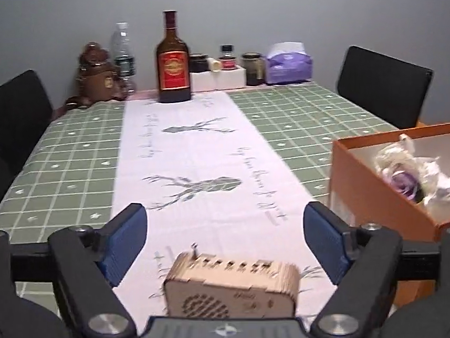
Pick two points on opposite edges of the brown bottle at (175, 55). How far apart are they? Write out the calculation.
True size ≈ 8.7 cm
Edges: (156, 57), (188, 55)
Size in the image = √((188 − 156)² + (57 − 55)²) = 32 px
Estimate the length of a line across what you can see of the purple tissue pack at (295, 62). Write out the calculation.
True size ≈ 14.9 cm
Edges: (266, 64), (312, 61)
Size in the image = √((312 − 266)² + (64 − 61)²) = 46 px
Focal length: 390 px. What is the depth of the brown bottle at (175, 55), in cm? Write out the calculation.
Distance from the camera = focal length × true size ÷ size in the image = 390 × 8.7 ÷ 32 = 106.0 cm
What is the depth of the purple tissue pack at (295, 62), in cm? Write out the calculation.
Distance from the camera = focal length × true size ÷ size in the image = 390 × 14.9 ÷ 46 = 126.3 cm
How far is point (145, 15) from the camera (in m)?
1.160
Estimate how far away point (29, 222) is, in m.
0.508
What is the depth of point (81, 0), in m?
1.104
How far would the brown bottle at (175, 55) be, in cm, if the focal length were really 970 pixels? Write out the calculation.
Distance from the camera = focal length × true size ÷ size in the image = 970 × 8.7 ÷ 32 = 263.7 cm
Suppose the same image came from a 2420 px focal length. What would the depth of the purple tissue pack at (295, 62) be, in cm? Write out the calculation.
Distance from the camera = focal length × true size ÷ size in the image = 2420 × 14.9 ÷ 46 = 783.9 cm
